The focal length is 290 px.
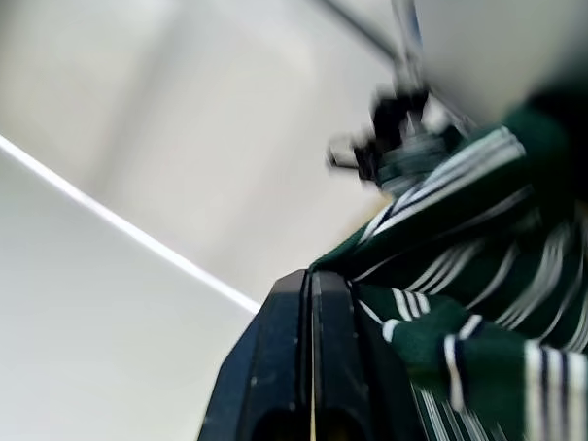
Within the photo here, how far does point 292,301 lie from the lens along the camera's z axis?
0.071 m

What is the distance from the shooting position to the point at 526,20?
13.0cm

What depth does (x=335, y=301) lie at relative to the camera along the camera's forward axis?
0.070 metres

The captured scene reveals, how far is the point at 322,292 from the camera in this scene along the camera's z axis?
73mm

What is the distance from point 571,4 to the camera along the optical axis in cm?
10.6

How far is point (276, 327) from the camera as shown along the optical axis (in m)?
0.064

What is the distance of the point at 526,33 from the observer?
135 millimetres

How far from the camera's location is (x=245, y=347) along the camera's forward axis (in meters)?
0.060

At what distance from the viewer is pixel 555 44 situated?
123 millimetres
